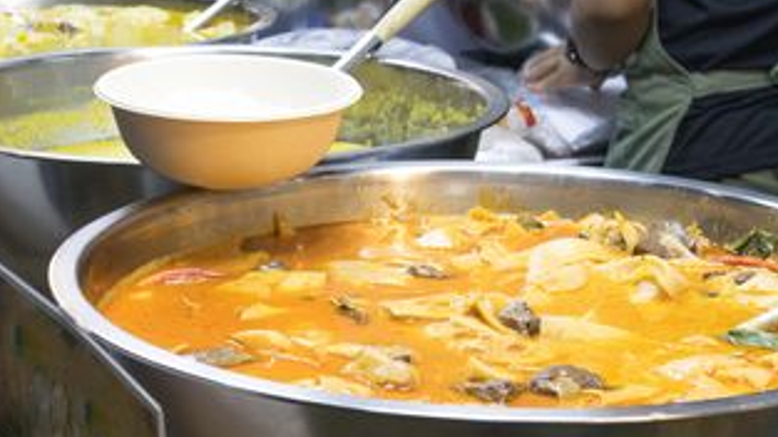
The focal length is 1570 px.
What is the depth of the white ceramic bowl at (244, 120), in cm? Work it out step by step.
Opposite edges: (94, 93), (362, 93)
Physical size ≈ 25.2 cm
Apparent size = 362 - 94 = 268 px
Depth = focal length · physical size / apparent size = 1570 · 25.2 / 268 = 147.6 cm
